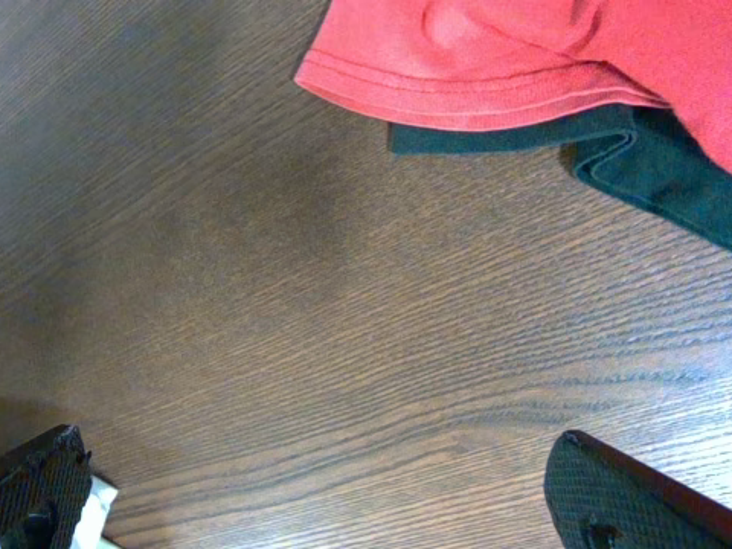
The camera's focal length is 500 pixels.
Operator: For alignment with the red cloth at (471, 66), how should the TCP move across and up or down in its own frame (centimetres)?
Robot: right 6.4 centimetres, then up 6.4 centimetres
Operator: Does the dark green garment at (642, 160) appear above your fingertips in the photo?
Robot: yes
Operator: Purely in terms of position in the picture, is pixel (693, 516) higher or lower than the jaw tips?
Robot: lower
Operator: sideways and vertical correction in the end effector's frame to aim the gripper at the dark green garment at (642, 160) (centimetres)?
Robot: right 12.3 centimetres, then up 3.2 centimetres
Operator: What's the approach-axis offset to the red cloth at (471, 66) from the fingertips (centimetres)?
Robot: 15.4 centimetres
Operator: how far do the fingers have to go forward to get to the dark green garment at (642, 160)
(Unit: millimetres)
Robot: 117 millimetres
